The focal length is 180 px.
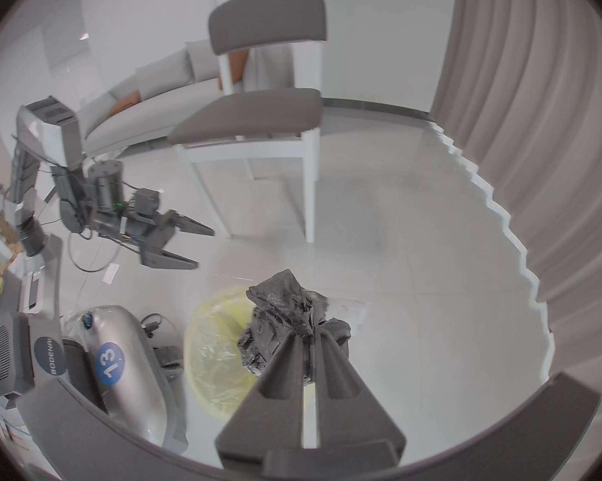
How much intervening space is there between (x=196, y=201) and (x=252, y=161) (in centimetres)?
40.6

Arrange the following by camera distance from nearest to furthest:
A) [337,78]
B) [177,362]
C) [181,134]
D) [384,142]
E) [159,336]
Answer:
[181,134]
[177,362]
[159,336]
[384,142]
[337,78]

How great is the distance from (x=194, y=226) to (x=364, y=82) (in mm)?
1889

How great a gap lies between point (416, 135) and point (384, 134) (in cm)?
32.4

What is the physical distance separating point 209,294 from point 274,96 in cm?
66.7

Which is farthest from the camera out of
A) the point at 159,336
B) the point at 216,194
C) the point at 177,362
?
the point at 216,194

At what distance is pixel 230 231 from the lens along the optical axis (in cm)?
70.2

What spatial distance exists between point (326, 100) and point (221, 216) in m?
1.641

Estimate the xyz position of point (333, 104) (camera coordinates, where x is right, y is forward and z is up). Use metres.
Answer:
(0.317, 1.505, 1.332)

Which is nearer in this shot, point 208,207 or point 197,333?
point 197,333

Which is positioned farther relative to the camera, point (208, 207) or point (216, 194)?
point (216, 194)

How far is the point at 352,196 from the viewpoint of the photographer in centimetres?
80.9

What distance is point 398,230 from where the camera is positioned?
689 mm

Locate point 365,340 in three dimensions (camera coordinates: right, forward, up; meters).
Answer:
(0.188, 0.479, -0.296)

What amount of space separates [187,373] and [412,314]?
61.8 centimetres

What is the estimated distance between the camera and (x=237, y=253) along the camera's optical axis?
2.199 feet

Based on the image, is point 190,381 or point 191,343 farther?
point 191,343

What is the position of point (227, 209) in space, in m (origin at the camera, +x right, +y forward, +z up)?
(-0.339, 0.801, 0.143)

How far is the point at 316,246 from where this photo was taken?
66.9 cm

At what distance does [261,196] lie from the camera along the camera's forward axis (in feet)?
2.748

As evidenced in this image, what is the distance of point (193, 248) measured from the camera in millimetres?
692

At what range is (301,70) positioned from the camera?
0.806 meters

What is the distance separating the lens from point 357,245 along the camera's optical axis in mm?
661
